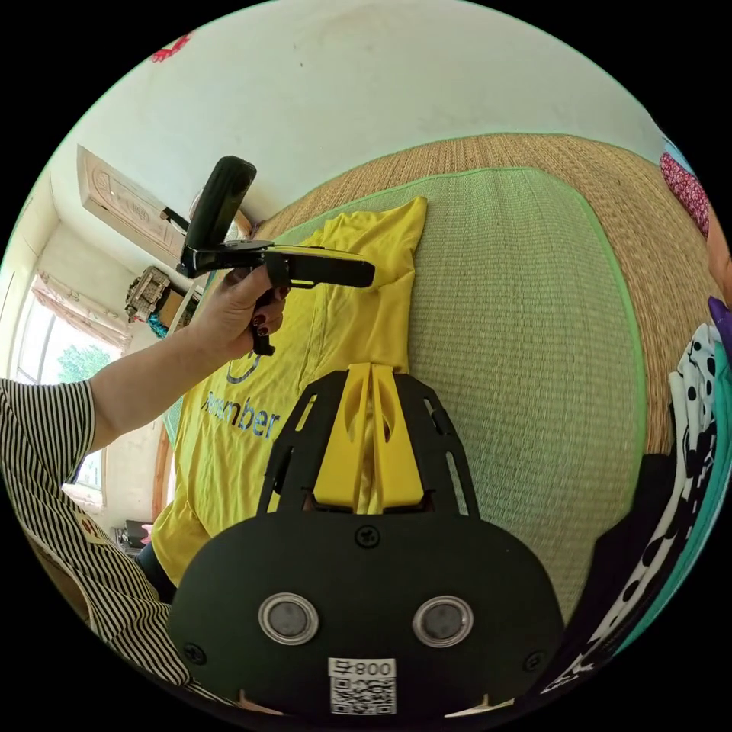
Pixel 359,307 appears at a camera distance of 22.1 cm.
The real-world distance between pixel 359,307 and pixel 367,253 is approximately 9.4 cm.
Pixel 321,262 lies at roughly 15.7 cm from the camera.
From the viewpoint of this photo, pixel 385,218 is 26.0 cm away.
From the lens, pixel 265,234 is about 61.6 cm away.
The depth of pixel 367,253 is 25.7 cm.
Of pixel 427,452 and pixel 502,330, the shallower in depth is pixel 427,452.
